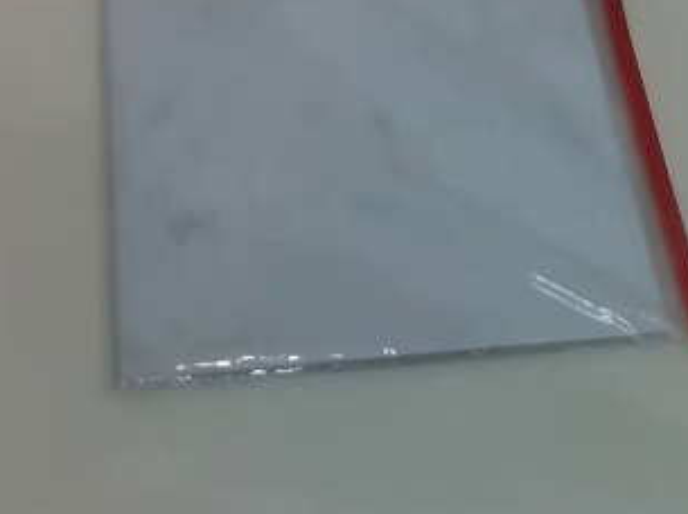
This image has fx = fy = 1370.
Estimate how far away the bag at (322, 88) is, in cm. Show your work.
Actual size ≈ 23.4 cm
Opposite edges: (102, 106), (633, 63)
Apparent size = √((633 - 102)² + (106 - 63)²) = 533 px
Distance from the camera = focal length × actual size / apparent size = 1370 × 23.4 / 533 = 60.1 cm
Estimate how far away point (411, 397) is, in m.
0.53
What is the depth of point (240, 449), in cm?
51.0
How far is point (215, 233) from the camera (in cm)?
55.7
